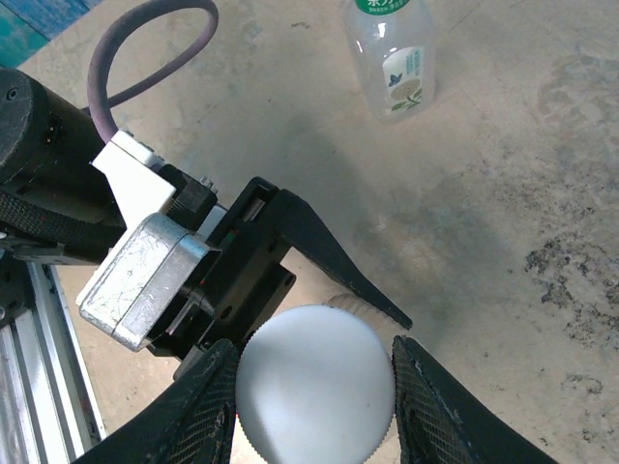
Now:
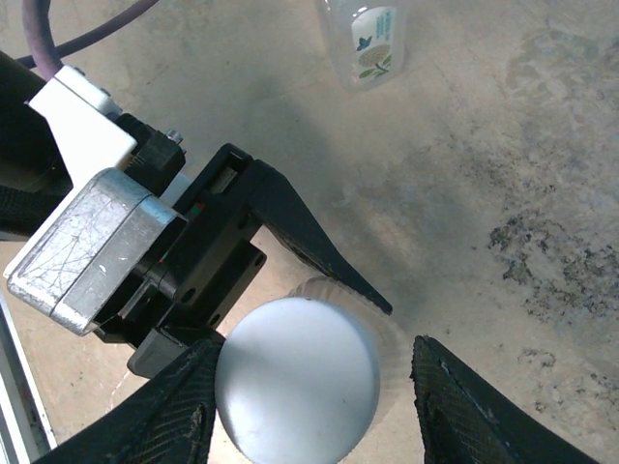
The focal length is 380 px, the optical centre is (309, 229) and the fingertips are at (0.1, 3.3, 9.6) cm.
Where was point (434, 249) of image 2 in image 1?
[469, 272]
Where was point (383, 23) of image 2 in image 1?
[412, 61]
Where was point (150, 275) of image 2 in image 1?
[193, 295]
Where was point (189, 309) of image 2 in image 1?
[227, 325]
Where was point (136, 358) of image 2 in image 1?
[181, 370]
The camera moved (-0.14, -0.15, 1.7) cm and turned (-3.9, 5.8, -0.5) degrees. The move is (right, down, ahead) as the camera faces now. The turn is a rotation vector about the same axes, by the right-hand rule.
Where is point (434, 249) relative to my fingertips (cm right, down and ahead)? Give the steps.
Same point in image 1: (469, 272)
Lens distortion: small, but the parallax is too slight for a reliable depth
Estimated depth ≈ 28.8 cm
Right of the camera = (x - centre x) · depth / focal length = (434 - 309) · 28.8 / 380 = 9.5 cm
Down from the camera = (y - centre y) · depth / focal length = (249 - 229) · 28.8 / 380 = 1.5 cm
From the fingertips = (right, down, depth) - fingertips = (9.5, 1.5, 28.8) - (0.1, 3.3, 9.6) = (9.4, -1.8, 19.2) cm
If I closed now, would that point be between the fingertips? no
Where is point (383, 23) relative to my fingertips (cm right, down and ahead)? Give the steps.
Same point in image 1: (412, 61)
Lens distortion: small
Without the rotation = (412, 61) rotated by (3.9, -5.8, 0.5) degrees = (376, 34)
Shift in y = 34 - 23 = 11 px
Pixels from centre = 34 - 229 = -195 px
Depth = (focal length · move down - pixels from centre · move ahead) / shift = (380 · (-0.15) - (-195) · 1.7) / 11 = (-57 - (-331.5)) / 11 = 274.5 / 11 = 25.0 cm
Right of the camera ≈ 4.9 cm
Down from the camera ≈ -13.7 cm
From the fingertips = (right, down, depth) - fingertips = (4.9, -13.7, 25.0) - (0.1, 3.3, 9.6) = (4.8, -17.0, 15.4) cm
If I closed now, would that point be between the fingertips? no
